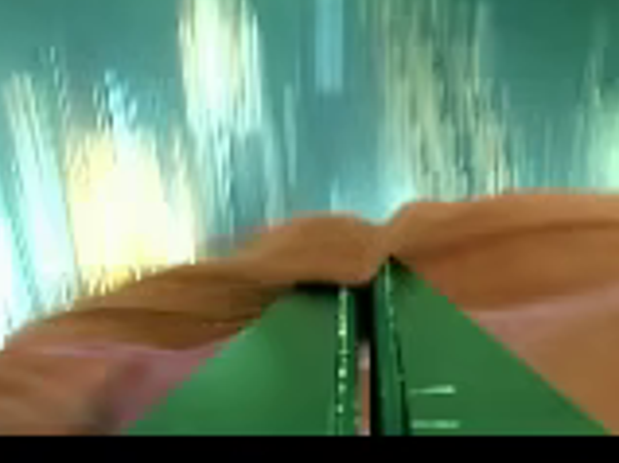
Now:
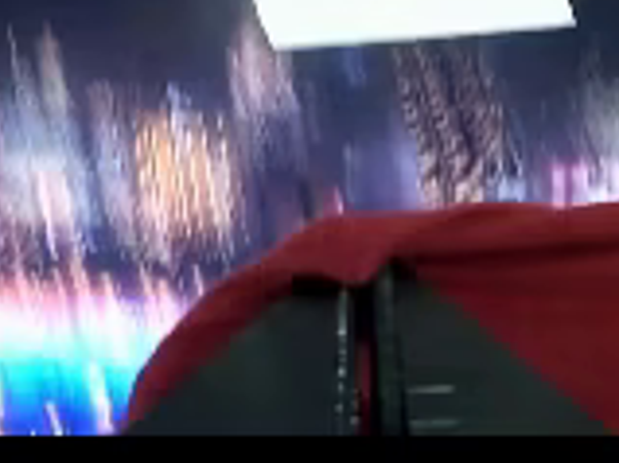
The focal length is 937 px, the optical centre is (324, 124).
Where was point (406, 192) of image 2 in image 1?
hidden
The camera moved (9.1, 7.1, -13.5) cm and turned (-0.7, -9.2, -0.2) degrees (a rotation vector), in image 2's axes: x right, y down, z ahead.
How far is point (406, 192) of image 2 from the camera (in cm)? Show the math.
In image 1: hidden, so can't triangulate
Depth by eye ≈ 79.2 cm
